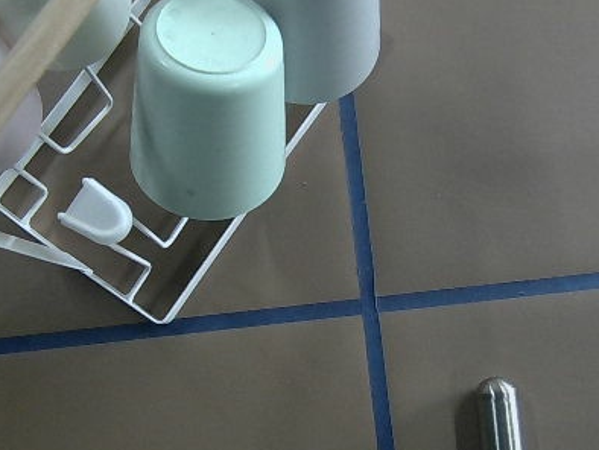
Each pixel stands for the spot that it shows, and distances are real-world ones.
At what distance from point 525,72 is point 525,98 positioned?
0.054ft

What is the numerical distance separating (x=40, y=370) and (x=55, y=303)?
40mm

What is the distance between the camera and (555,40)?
17.37 inches

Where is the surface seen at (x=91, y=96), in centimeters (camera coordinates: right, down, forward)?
(-12.5, -7.7, 44.4)

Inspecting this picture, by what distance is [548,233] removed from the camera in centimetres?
42.2

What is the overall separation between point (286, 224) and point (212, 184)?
0.118 metres

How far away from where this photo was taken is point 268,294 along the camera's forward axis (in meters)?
0.423

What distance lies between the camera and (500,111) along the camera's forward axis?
1.429 feet

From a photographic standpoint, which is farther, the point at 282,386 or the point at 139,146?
the point at 282,386

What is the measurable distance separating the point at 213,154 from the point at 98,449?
0.693 feet

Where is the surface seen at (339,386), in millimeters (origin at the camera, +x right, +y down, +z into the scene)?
(24, 96, 412)

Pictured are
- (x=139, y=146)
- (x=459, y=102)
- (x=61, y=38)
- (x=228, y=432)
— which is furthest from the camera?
(x=459, y=102)

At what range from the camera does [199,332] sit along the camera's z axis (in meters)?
0.422

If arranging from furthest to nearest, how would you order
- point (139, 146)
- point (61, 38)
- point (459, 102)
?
point (459, 102), point (139, 146), point (61, 38)

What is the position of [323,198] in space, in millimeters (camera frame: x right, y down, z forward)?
(14, -16, 431)

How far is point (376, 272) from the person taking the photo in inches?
16.64

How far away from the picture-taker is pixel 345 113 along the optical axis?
1.441 feet

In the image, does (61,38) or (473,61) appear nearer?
(61,38)

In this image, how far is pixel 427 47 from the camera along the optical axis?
0.444 meters

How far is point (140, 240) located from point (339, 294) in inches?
4.87

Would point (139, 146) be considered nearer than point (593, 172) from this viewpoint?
Yes

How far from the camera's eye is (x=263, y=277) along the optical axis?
1.394 ft

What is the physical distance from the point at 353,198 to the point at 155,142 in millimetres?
156
